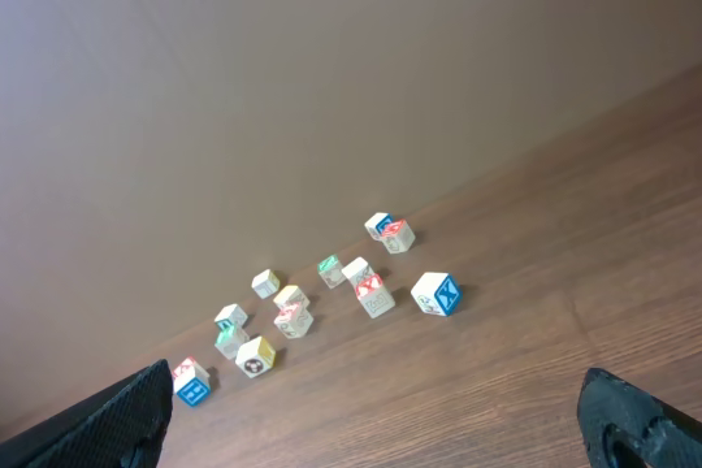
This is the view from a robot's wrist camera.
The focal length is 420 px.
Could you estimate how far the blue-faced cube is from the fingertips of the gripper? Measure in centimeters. 30.1
